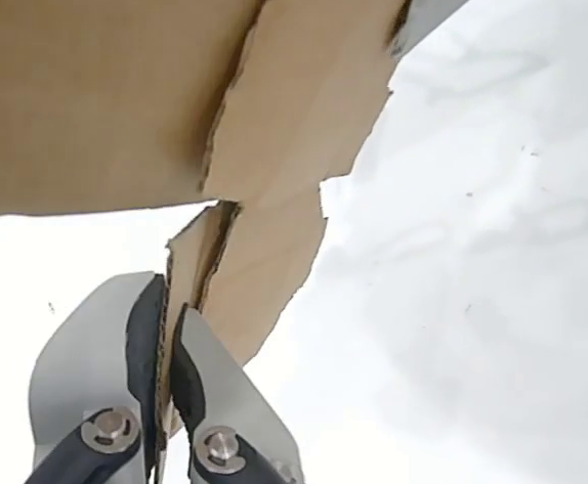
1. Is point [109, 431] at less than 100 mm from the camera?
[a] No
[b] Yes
b
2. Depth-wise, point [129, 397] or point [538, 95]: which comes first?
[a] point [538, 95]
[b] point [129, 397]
b
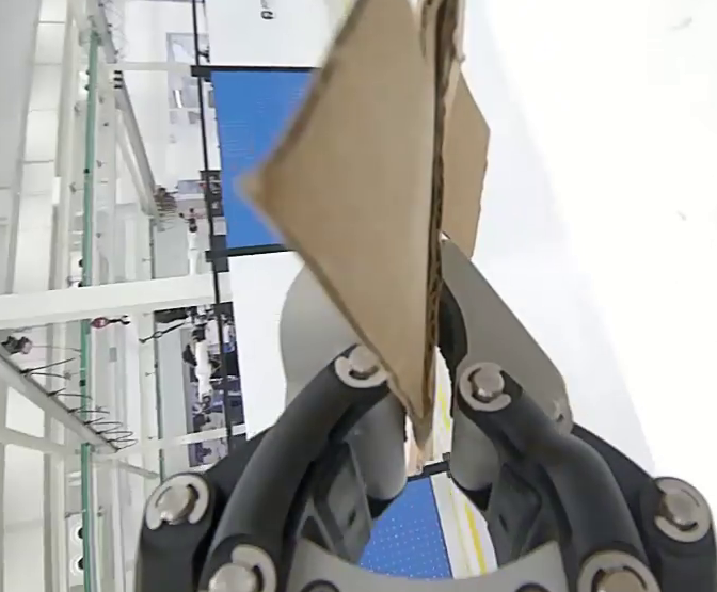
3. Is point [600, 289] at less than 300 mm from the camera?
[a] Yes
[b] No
b
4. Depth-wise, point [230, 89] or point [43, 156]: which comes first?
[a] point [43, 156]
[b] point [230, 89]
b
